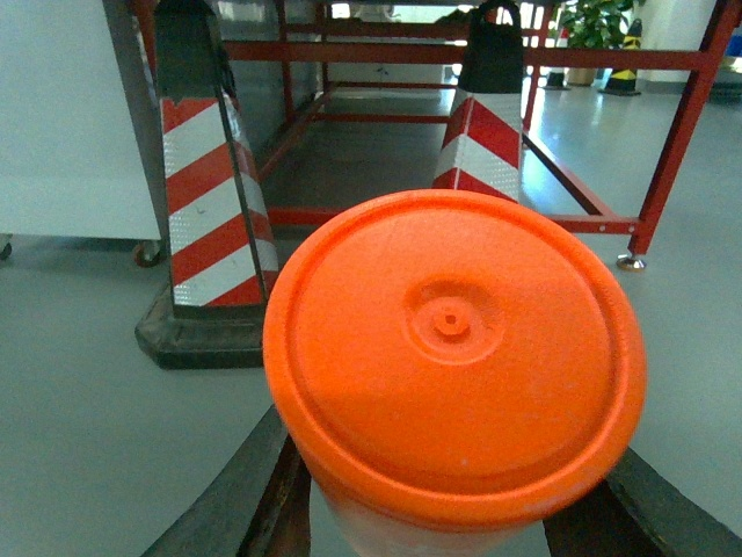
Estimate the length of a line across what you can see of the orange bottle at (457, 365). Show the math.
Actual span: about 4.8 cm
Edges: (373, 199), (536, 520)
Span in the image = sqrt((536 - 373)^2 + (520 - 199)^2) = 360 px
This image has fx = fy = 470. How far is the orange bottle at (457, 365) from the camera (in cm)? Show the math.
Depth = focal length * actual span / span in the image = 470 * 4.8 / 360 = 6.3 cm
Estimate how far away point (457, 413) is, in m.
0.062
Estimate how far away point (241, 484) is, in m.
0.068
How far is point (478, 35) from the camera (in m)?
0.845
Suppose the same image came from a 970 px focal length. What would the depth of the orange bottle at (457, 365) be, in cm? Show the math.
Depth = focal length * actual span / span in the image = 970 * 4.8 / 360 = 12.9 cm
